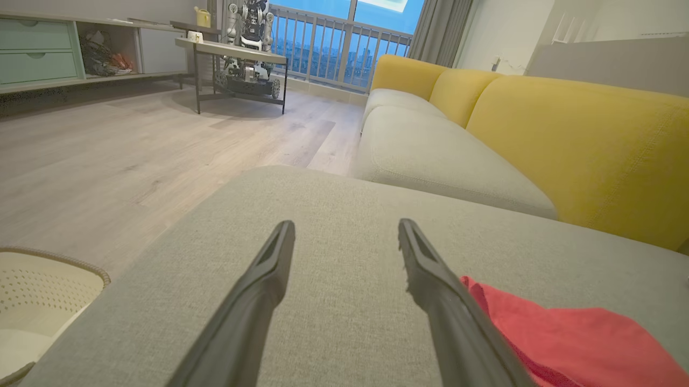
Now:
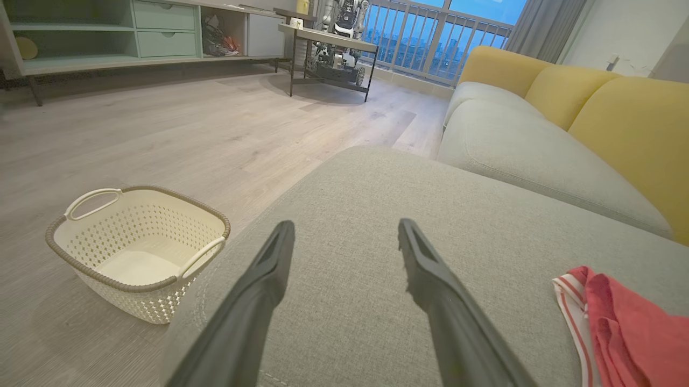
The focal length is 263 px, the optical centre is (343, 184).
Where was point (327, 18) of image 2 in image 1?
[232, 31]
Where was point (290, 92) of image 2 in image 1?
[198, 110]
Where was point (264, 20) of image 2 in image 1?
[158, 35]
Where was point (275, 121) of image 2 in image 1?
[181, 143]
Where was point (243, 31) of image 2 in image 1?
[135, 47]
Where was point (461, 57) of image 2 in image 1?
[372, 65]
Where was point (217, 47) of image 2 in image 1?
[104, 65]
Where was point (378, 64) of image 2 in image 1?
[293, 75]
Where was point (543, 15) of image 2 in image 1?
[436, 25]
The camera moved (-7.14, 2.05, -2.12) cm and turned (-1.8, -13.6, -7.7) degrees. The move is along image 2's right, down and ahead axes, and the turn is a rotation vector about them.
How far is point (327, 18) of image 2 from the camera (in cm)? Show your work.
Match in image 1: (232, 31)
Lens distortion: small
Without the rotation = (232, 31) rotated by (1.8, 13.6, 7.7) degrees = (319, 20)
Shift in x = 319 − 327 = -8 px, too small to triangulate
Depth ≈ 225.6 cm
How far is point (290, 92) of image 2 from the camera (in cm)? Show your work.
Match in image 1: (198, 110)
Lens distortion: small
Without the rotation = (198, 110) rotated by (1.8, 13.6, 7.7) degrees = (281, 95)
Shift in x = 281 − 290 = -9 px, too small to triangulate
Depth ≈ 187.5 cm
